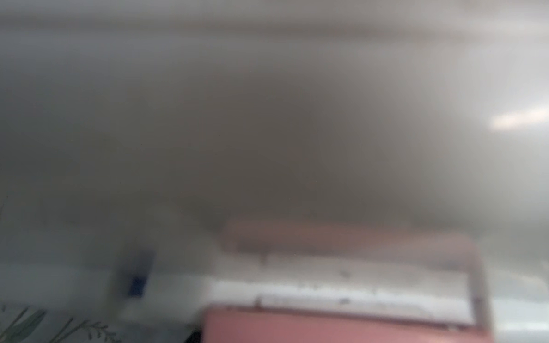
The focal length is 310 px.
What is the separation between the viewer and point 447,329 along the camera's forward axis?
0.055 m

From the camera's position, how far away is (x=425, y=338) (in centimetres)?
5.4

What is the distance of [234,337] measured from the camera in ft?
0.199

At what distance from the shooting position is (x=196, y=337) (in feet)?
0.276
